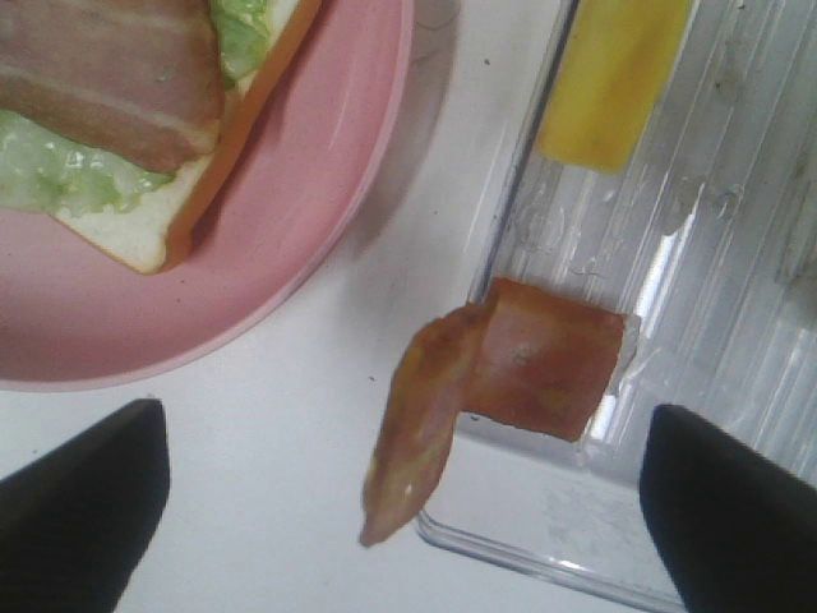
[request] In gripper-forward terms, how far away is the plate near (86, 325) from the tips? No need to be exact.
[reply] 8 cm.
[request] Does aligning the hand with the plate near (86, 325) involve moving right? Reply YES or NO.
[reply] NO.
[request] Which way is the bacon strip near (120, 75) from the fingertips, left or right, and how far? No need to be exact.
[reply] Left: 7 cm.
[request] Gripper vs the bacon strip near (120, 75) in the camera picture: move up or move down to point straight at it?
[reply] Up.
